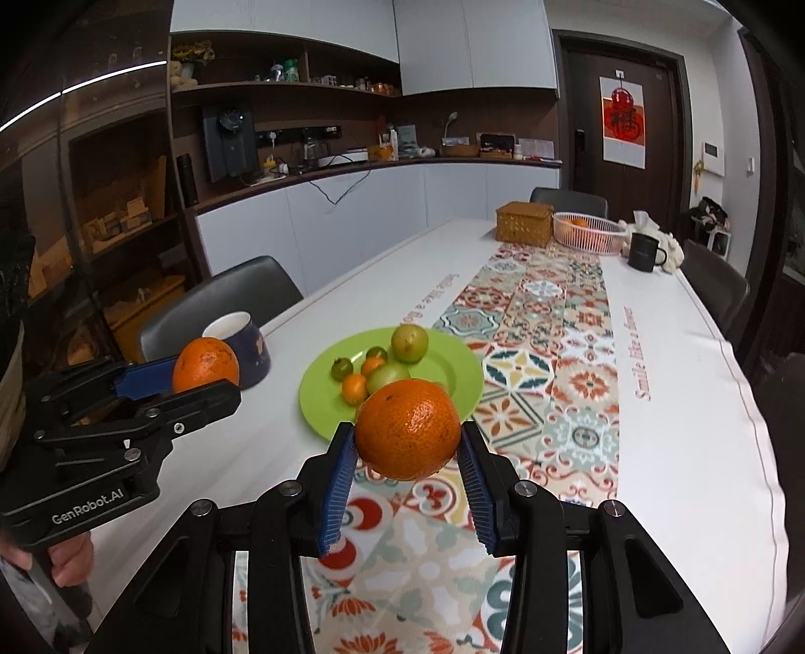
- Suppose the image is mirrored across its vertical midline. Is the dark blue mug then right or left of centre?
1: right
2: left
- 1
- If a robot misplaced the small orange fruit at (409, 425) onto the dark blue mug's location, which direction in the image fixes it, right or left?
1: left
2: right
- 2
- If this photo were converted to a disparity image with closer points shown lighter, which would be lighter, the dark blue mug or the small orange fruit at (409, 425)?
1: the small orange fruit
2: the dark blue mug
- 1
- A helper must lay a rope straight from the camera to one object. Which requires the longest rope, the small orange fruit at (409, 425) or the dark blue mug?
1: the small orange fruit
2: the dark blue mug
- 2
